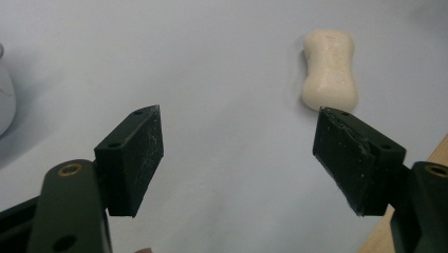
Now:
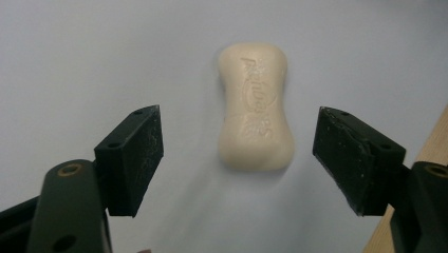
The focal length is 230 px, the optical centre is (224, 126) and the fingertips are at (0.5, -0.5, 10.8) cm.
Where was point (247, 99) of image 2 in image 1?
[328, 60]
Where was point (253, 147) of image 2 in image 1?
[332, 89]
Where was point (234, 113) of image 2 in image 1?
[319, 67]
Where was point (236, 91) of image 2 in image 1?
[321, 55]
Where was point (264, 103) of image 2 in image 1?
[341, 64]
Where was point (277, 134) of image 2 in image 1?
[349, 85]
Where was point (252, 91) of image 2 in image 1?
[332, 56]
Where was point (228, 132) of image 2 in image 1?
[314, 79]
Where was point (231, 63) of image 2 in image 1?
[318, 38]
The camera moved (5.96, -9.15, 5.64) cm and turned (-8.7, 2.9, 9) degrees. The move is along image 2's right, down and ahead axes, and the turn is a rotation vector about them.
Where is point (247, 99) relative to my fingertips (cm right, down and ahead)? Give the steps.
In image 1: (328, 60)
Lens distortion: small
Without the rotation = (328, 60) rotated by (8.7, -2.9, -9) degrees = (306, 6)
Parallax in y = 6 - 99 = -93 px
Pixels from centre = 6 - 126 = -120 px
Depth = (focal length * move down - pixels from centre * move ahead) / parallax = (230 * (-9.15) - (-120) * 5.64) / (-93) = (-2104.5 - (-676.8)) / (-93) = -1427.7 / (-93) = 15.4 cm
Right of the camera = (x - centre x) * depth / focal length = (247 - 224) * 15.4 / 230 = 1.5 cm
Down from the camera = (y - centre y) * depth / focal length = (99 - 126) * 15.4 / 230 = -1.8 cm
From the fingertips = (right, down, depth) - fingertips = (1.5, -1.8, 15.4) - (0.5, -0.5, 10.8) = (1.0, -1.3, 4.6) cm
If I closed now, would that point be between the fingertips? no
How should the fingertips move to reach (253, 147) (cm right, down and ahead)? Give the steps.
In image 1: (332, 89)
Lens distortion: small
Without the rotation = (332, 89) rotated by (8.7, -2.9, -9) degrees = (312, 37)
Parallax in y = 37 - 147 = -110 px
Pixels from centre = 37 - 126 = -89 px
Depth = (focal length * move down - pixels from centre * move ahead) / parallax = (230 * (-9.15) - (-89) * 5.64) / (-110) = (-2104.5 - (-501.96)) / (-110) = -1602.54 / (-110) = 14.6 cm
Right of the camera = (x - centre x) * depth / focal length = (253 - 224) * 14.6 / 230 = 1.8 cm
Down from the camera = (y - centre y) * depth / focal length = (147 - 126) * 14.6 / 230 = 1.3 cm
From the fingertips = (right, down, depth) - fingertips = (1.8, 1.3, 14.6) - (0.5, -0.5, 10.8) = (1.3, 1.8, 3.8) cm
If I closed now, would that point be between the fingertips? no
